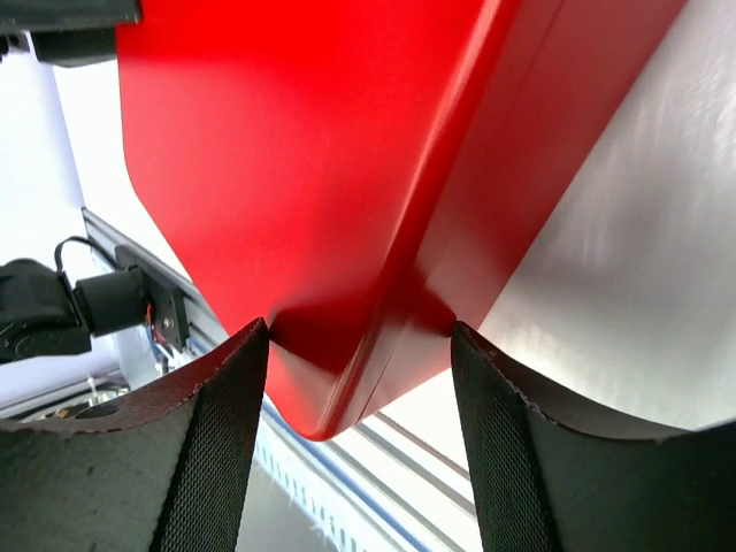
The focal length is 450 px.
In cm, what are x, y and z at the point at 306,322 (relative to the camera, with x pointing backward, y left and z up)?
(-12.6, 1.8, -1.3)

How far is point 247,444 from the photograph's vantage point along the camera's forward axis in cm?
12.8

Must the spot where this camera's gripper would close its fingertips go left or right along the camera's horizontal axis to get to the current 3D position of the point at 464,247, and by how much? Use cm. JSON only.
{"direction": "right", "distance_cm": 2.5}

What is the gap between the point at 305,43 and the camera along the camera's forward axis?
103 mm

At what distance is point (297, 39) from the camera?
0.10 m

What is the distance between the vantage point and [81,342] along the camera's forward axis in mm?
424

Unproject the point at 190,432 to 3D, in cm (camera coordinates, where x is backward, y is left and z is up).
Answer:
(-9.3, 3.7, -3.3)

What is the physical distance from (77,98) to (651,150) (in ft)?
2.01

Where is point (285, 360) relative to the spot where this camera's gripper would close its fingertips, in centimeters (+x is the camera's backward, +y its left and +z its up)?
(1.0, 2.3, -0.8)

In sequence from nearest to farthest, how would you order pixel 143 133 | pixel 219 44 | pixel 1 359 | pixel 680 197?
pixel 680 197
pixel 219 44
pixel 143 133
pixel 1 359

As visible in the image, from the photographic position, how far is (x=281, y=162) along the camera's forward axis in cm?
12.0

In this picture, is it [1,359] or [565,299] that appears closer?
[565,299]

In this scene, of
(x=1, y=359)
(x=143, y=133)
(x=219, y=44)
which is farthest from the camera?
(x=1, y=359)

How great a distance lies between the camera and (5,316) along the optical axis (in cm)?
37.2

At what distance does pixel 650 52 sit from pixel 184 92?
14.0cm

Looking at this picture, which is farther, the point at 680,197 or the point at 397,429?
the point at 397,429

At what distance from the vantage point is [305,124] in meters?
0.11

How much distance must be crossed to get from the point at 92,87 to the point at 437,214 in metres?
0.51

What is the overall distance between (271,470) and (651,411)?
299mm

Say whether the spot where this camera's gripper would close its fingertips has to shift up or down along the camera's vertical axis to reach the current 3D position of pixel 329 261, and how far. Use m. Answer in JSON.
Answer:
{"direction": "up", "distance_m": 0.021}

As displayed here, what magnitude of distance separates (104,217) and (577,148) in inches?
24.08

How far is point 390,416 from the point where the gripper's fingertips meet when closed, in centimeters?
8.6

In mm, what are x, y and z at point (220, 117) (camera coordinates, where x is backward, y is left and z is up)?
(-140, 47, 49)

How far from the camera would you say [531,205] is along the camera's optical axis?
11.8 cm

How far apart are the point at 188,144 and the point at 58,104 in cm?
64.4

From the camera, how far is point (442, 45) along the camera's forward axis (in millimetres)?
74
